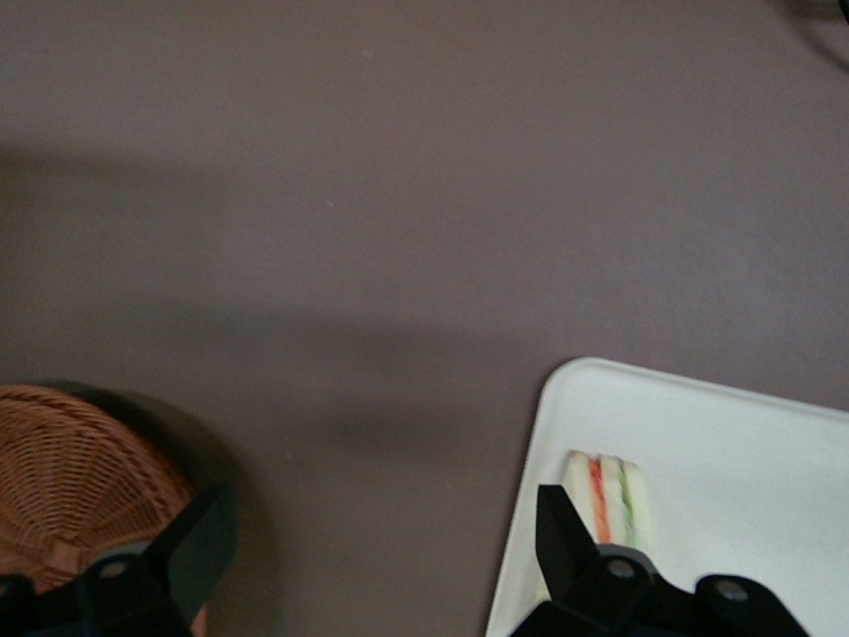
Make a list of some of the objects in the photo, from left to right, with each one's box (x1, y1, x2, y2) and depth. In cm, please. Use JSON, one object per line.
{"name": "brown wicker basket", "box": [0, 385, 192, 592], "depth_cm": 41.2}
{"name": "white rectangular tray", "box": [486, 358, 849, 637], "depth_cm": 33.9}
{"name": "sandwich", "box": [564, 451, 651, 553], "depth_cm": 34.8}

